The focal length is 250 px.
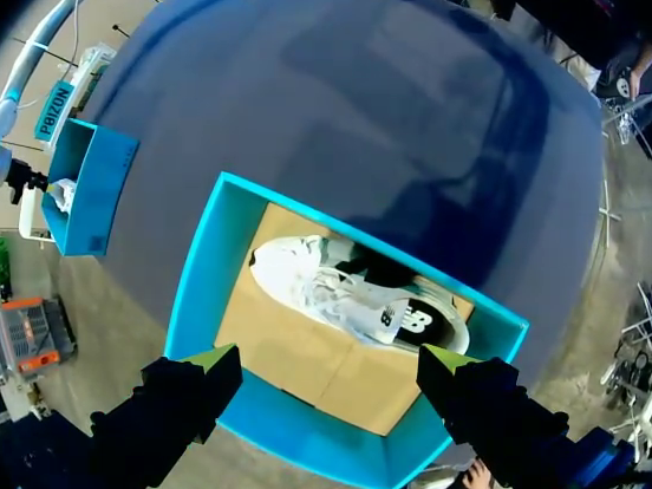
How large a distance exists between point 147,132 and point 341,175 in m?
0.490

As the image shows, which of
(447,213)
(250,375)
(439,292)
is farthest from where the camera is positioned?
(250,375)

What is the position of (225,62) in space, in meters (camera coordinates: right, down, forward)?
(-0.224, -0.405, 0.410)

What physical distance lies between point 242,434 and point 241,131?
47.3 cm

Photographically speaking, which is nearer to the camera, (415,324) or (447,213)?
(415,324)

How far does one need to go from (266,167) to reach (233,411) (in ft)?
1.234

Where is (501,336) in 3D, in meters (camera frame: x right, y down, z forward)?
(0.206, 0.106, 0.226)

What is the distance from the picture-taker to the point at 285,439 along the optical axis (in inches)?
10.39

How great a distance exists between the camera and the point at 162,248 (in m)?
0.422

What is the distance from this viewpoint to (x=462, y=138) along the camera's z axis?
1.099 ft

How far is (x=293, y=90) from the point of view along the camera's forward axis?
0.381 metres

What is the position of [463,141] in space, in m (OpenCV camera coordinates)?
(0.220, -0.169, 0.335)

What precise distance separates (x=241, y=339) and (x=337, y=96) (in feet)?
1.445

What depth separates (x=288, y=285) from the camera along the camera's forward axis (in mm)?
293

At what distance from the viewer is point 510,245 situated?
1.051 ft

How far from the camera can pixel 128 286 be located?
444 mm

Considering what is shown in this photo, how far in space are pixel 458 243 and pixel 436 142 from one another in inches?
6.39

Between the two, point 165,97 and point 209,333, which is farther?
point 165,97

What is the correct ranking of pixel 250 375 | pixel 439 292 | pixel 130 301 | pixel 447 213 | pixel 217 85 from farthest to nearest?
1. pixel 130 301
2. pixel 217 85
3. pixel 250 375
4. pixel 447 213
5. pixel 439 292

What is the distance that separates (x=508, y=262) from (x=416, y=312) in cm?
18.5

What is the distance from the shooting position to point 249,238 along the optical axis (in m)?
0.369

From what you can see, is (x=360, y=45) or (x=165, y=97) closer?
(x=360, y=45)

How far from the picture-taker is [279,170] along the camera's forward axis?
0.382 meters
